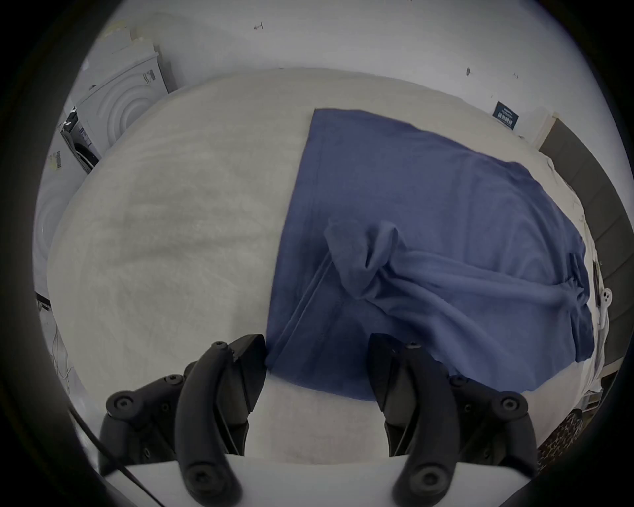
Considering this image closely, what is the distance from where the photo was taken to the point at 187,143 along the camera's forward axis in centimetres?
21.6

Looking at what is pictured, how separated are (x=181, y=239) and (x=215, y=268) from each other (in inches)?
2.06

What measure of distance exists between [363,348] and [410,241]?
0.293 feet

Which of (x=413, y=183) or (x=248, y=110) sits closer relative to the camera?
(x=413, y=183)

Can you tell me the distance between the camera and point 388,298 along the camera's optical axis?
0.408 ft

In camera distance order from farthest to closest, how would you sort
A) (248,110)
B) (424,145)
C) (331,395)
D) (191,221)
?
(248,110)
(424,145)
(191,221)
(331,395)

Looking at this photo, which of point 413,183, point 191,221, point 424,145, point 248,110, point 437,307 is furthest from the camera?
point 248,110

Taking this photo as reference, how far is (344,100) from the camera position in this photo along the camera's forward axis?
0.267m

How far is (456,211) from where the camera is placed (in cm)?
15.6

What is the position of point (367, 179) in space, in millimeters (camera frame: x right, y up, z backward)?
(48, 72, -168)

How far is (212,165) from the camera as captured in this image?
0.600 feet

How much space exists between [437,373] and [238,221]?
165 mm

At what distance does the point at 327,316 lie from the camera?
0.119m

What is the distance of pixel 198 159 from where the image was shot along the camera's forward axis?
190mm

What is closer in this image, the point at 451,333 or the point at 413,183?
the point at 451,333

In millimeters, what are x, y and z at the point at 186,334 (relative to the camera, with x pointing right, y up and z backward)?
(-95, -58, -106)

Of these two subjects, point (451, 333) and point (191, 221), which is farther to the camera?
point (191, 221)

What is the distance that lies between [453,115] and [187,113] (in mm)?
669

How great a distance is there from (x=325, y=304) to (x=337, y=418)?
0.251 ft

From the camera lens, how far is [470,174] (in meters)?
0.186

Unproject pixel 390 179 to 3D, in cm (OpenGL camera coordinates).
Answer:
(7.3, 7.6, -16.9)

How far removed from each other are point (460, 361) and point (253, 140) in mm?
317

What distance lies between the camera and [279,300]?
0.392 feet
